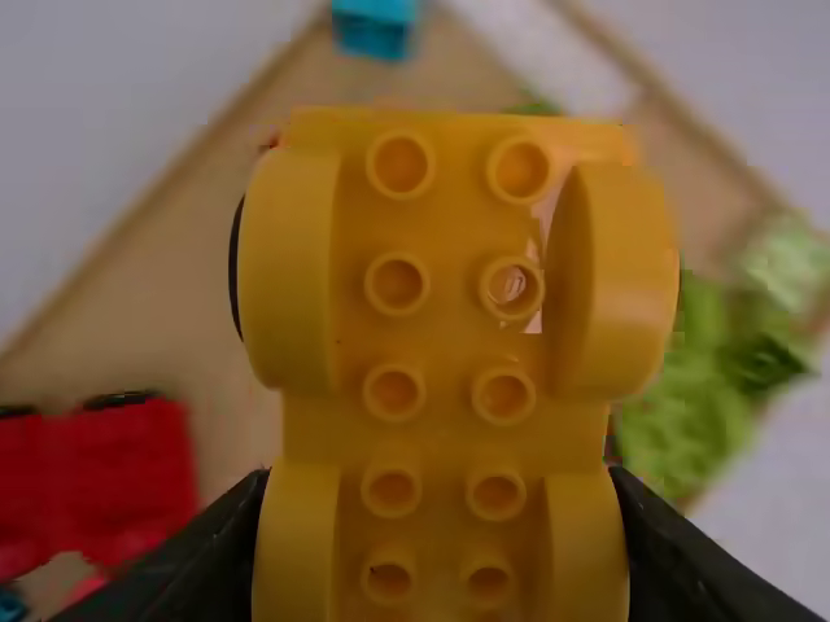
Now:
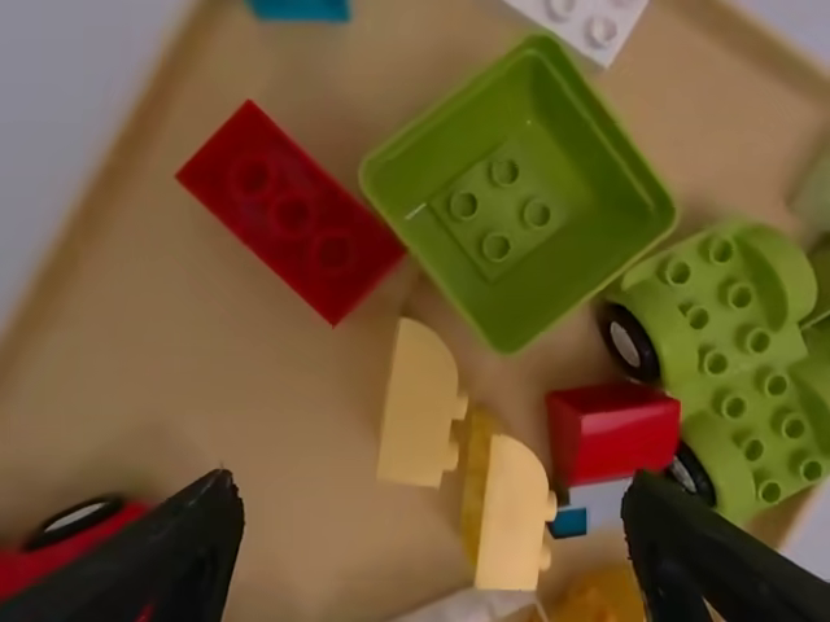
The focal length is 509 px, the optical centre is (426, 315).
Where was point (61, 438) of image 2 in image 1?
[119, 335]
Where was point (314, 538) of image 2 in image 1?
hidden
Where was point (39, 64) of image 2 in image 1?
[176, 42]
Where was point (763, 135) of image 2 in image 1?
[722, 208]
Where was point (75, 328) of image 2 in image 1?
[153, 249]
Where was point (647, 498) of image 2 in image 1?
on the gripper
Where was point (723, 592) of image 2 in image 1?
on the gripper
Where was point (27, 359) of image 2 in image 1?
[109, 266]
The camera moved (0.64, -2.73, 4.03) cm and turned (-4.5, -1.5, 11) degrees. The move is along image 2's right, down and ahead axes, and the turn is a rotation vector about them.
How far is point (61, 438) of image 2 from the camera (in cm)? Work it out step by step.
In image 1: (119, 335)
Lens distortion: small
Without the rotation = (119, 335) rotated by (4.5, 1.5, -11) degrees = (144, 351)
Shift in y = 351 − 438 = -87 px
Pixels from centre = 351 − 315 = 36 px
Depth = (focal length × move down − pixels from centre × move ahead) / shift = (509 × (-2.73) − 36 × 4.03) / (-87) = (-1389.57 − 145.08) / (-87) = -1534.65 / (-87) = 17.6 cm
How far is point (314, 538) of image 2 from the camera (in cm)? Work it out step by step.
In image 1: hidden, so can't triangulate
Depth by eye ≈ 18.2 cm
